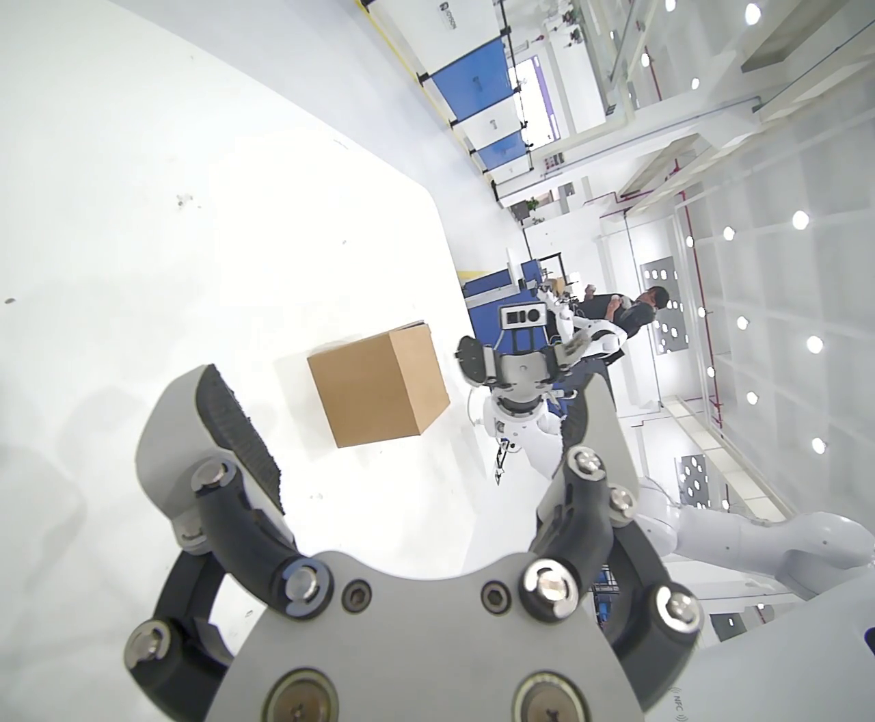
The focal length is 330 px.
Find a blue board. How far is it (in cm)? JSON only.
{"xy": [472, 83], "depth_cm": 367.7}
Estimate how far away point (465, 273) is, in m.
3.63
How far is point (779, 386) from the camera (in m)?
4.65
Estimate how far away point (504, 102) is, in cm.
408.9
